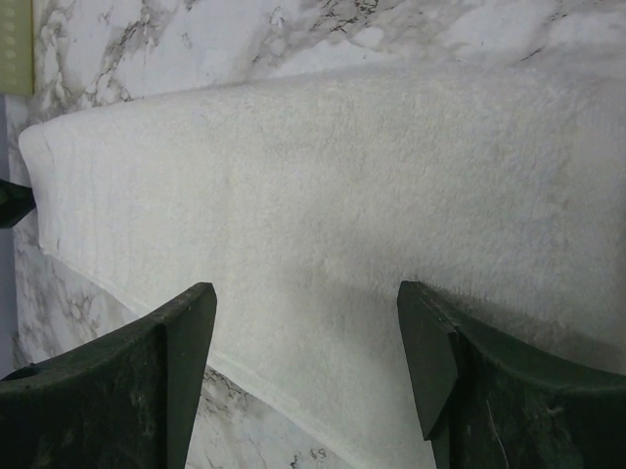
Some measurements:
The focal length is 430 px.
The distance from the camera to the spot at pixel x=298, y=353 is 19.0 centimeters.
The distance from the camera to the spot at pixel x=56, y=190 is 44.8 centimeters.
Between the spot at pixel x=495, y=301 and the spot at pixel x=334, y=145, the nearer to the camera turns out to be the spot at pixel x=495, y=301.
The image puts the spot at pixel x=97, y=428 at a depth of 7.2 centimeters.
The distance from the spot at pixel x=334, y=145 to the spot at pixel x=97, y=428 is 12.0 centimeters.
